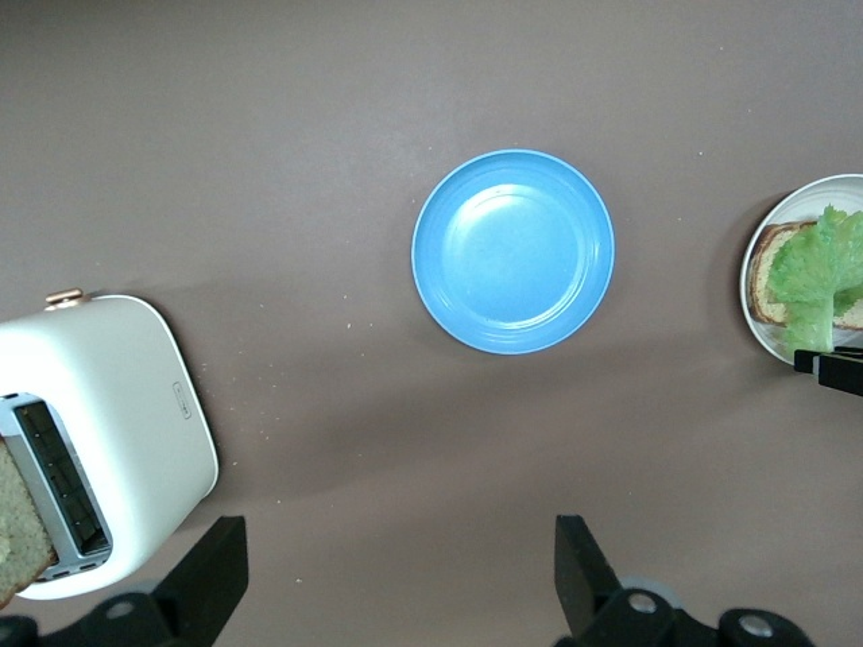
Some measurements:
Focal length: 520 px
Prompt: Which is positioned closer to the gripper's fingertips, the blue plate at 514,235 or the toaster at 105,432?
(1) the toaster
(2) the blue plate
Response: (1) the toaster

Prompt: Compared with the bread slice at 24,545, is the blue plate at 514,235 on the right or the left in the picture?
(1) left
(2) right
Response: (2) right

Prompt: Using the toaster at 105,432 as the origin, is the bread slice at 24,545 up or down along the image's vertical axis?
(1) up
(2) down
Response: (2) down

